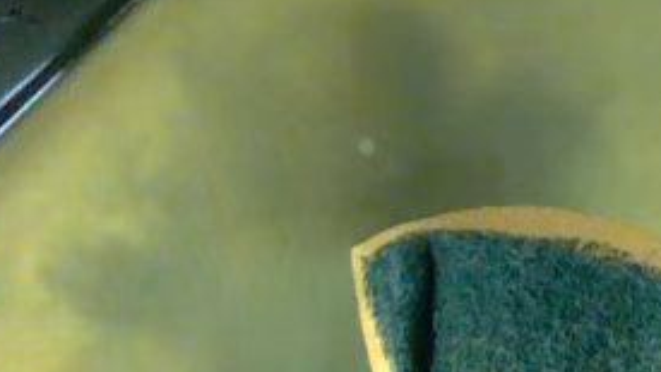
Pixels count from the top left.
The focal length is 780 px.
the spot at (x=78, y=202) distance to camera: 197mm
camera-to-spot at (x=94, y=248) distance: 196mm
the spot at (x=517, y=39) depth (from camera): 183mm
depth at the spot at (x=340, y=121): 188mm
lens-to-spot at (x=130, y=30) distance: 196mm
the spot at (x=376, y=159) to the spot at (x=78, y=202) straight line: 69mm
